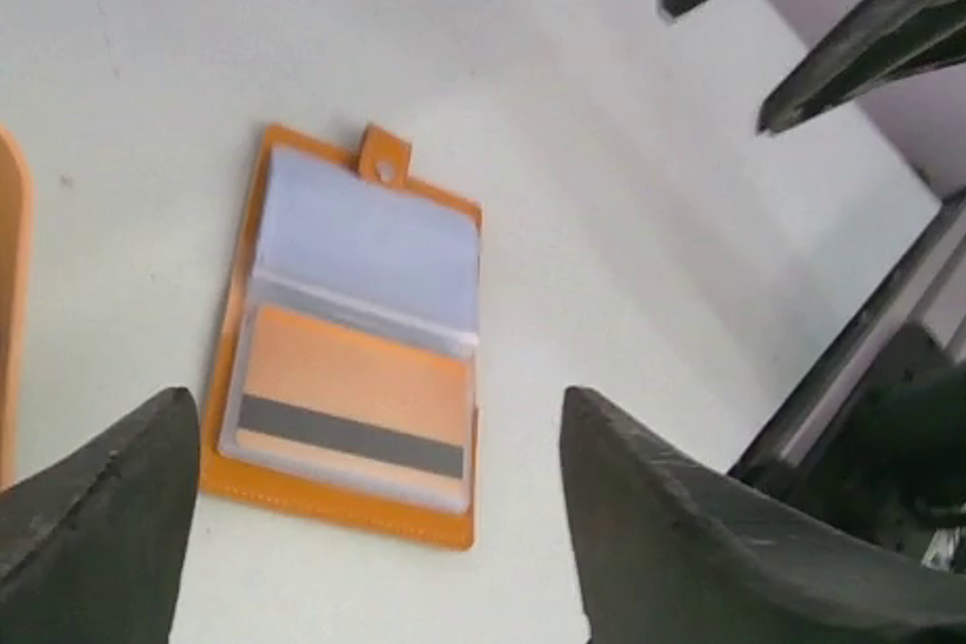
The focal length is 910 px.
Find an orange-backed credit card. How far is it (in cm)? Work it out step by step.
Pixel: (354, 405)
Edges: (237, 378), (470, 434)
Apparent size = sqrt((470 - 237)^2 + (434 - 378)^2) = 240 px
Real size: about 9.0 cm
Distance from the camera = focal length * real size / apparent size = 910 * 9.0 / 240 = 34.1 cm
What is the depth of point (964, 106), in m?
0.648
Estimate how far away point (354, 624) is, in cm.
29.9
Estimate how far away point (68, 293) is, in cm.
30.7
